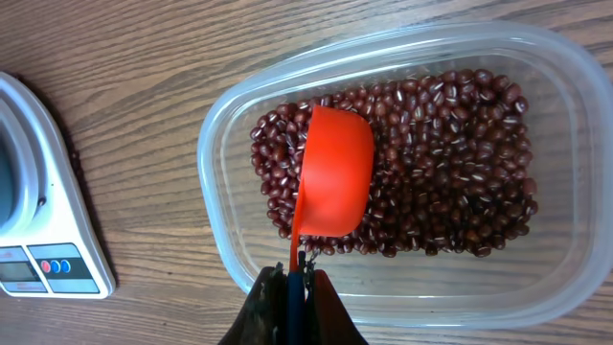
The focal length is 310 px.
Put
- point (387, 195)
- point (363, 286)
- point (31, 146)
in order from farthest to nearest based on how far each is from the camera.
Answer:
1. point (31, 146)
2. point (363, 286)
3. point (387, 195)

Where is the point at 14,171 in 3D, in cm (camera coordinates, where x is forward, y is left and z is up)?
(23.7, 22.2, 0.0)

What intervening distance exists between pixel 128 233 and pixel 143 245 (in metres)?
0.02

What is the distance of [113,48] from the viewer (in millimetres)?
233

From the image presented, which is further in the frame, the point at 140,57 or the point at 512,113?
the point at 140,57

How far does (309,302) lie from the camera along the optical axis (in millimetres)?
76

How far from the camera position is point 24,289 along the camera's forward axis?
0.32 m

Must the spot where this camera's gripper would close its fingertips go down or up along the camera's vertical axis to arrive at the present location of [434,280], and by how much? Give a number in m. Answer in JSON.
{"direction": "down", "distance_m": 0.035}

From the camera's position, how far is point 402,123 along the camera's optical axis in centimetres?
15.2

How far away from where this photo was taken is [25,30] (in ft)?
0.84

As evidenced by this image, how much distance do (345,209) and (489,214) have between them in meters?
0.07

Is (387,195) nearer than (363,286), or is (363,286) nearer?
(387,195)

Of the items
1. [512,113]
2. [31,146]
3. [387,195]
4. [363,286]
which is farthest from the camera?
[31,146]

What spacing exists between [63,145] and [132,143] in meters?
0.07

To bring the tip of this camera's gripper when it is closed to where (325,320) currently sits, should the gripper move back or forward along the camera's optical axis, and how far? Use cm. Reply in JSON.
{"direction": "back", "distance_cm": 3.1}

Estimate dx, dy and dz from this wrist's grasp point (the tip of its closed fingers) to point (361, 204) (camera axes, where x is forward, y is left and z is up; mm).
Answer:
(43, -26, 20)

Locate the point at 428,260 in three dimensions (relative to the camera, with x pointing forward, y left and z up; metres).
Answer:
(0.197, -0.079, -0.057)

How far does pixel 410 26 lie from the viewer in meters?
0.17

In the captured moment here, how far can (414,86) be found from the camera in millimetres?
145

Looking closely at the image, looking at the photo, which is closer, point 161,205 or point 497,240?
point 497,240

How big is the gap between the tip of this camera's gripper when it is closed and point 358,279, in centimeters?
13.3

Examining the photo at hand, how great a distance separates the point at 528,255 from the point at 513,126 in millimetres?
89

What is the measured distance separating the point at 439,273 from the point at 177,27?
0.24 meters

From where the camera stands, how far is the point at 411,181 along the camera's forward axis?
0.536 feet

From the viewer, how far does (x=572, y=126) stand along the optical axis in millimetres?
158

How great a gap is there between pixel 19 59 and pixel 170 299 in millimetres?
246

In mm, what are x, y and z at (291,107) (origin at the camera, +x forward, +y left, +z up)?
(163, 6, 33)
